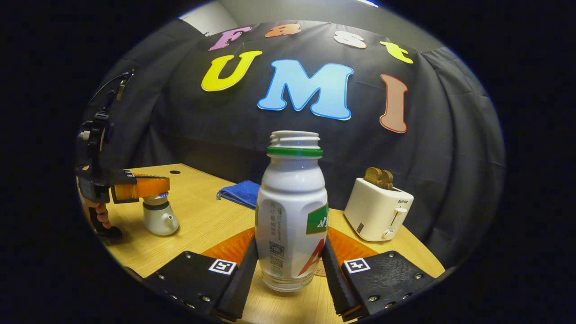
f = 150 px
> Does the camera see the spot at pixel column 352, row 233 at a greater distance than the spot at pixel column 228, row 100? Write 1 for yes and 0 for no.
0
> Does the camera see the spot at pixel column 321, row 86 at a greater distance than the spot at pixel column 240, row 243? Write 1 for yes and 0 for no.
1
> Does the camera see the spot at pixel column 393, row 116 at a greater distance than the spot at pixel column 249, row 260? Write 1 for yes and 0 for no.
1
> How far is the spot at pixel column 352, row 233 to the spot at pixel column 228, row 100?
~73.8 cm
